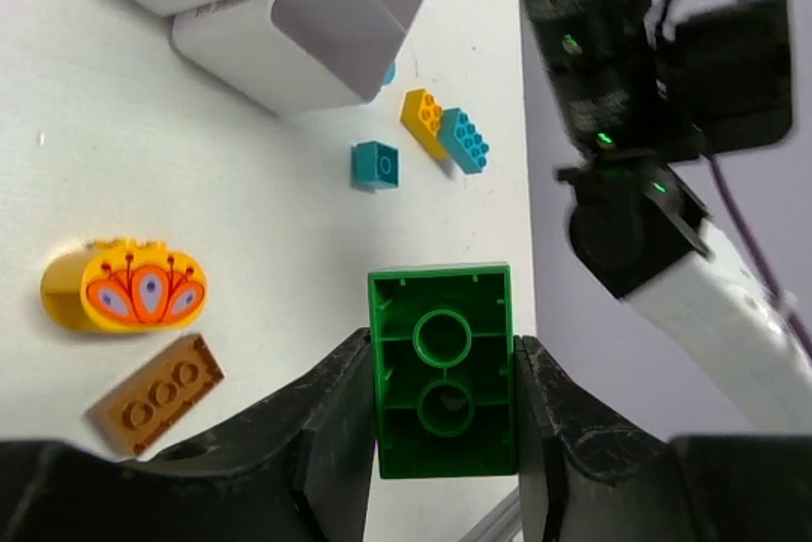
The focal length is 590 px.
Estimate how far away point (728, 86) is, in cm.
28.4
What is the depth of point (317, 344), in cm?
42.1
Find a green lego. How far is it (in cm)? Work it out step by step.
Location: (442, 320)
Endpoints: (438, 268), (447, 476)
Span in pixels = sqrt((447 - 438)^2 + (476 - 268)^2) = 208 px
Physical span ≈ 4.7 cm
Distance = focal length * physical span / span in pixels = 590 * 4.7 / 208 = 13.3 cm
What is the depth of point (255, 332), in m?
0.371
